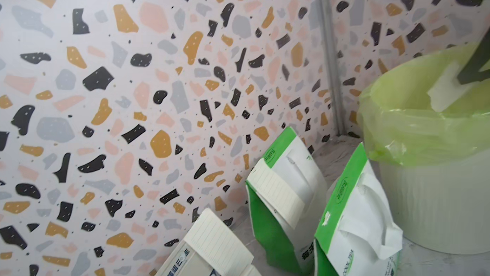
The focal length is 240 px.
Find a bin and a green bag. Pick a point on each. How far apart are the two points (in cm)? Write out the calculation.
Bin: pixel (464, 160), depth ≈ 34.0 cm
Green bag: pixel (286, 185), depth ≈ 50.4 cm
Gap across the image ≈ 22.3 cm
Depth gap = 50.4 - 34.0 = 16.4 cm
Distance = √(gap across the image² + depth gap²) = √(22.3² + 16.4²) = 27.7 cm
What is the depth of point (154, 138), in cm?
58.6
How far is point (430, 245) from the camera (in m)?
0.48
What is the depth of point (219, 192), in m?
0.73
